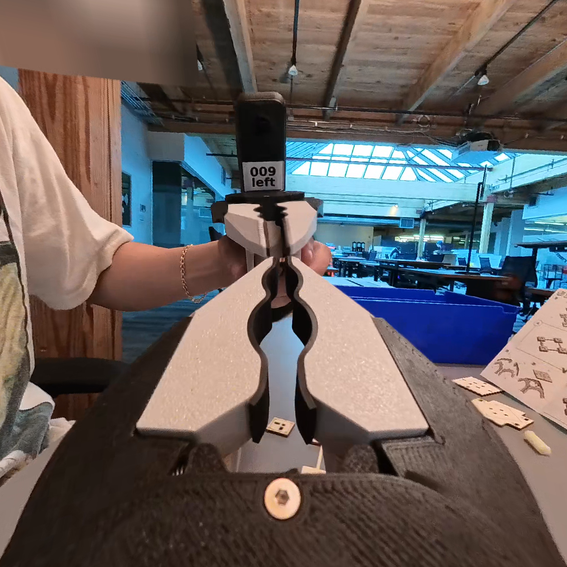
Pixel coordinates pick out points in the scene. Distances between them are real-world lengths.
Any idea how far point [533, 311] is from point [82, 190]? 429.3 centimetres
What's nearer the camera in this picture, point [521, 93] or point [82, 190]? point [82, 190]
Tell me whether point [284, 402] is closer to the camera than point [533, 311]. yes
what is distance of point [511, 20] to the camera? 318.7 centimetres
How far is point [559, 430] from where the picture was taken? 32.3 centimetres
